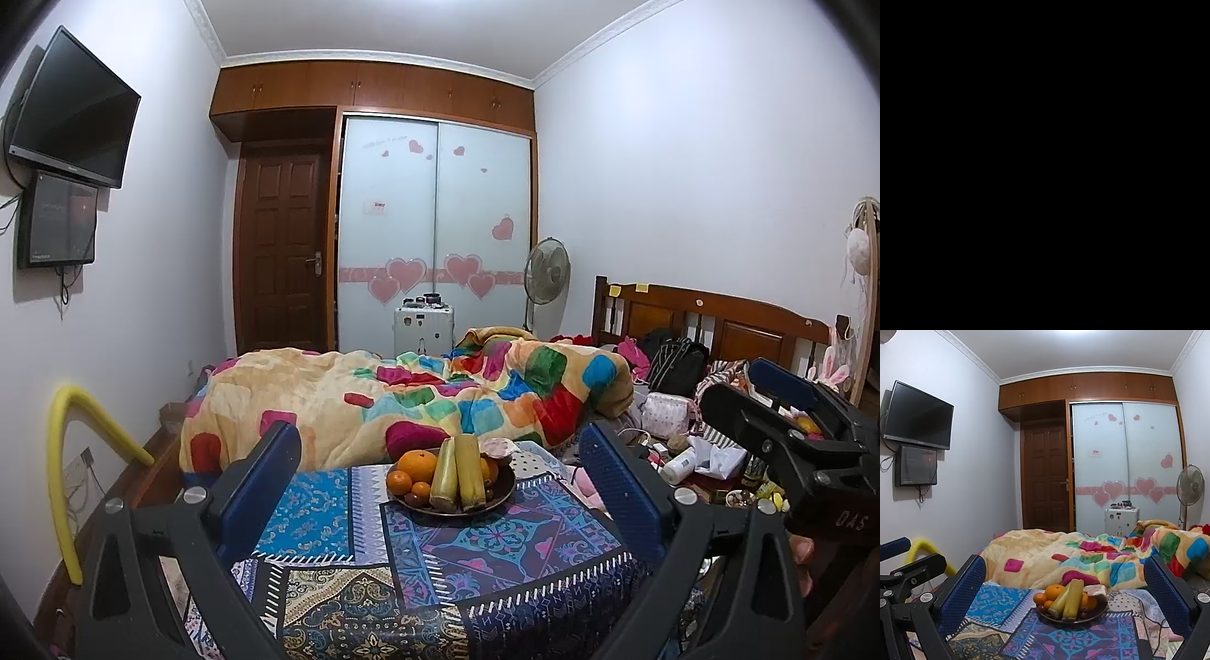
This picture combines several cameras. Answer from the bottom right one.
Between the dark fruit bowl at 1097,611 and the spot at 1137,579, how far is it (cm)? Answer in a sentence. That's roughly 36 cm.
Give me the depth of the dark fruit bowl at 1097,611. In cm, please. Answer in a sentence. The depth is 39 cm.
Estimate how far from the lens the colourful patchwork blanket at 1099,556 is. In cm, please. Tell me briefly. 90 cm from the camera.
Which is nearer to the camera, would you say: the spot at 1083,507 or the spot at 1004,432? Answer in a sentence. That's the spot at 1083,507.
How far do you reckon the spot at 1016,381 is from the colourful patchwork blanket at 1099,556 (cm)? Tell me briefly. Best guess: 265 cm.
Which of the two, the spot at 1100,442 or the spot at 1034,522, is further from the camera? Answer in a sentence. That would be the spot at 1034,522.
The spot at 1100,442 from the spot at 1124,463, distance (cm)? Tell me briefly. Around 39 cm, point to point.
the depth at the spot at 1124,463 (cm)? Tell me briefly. Depth: 217 cm.
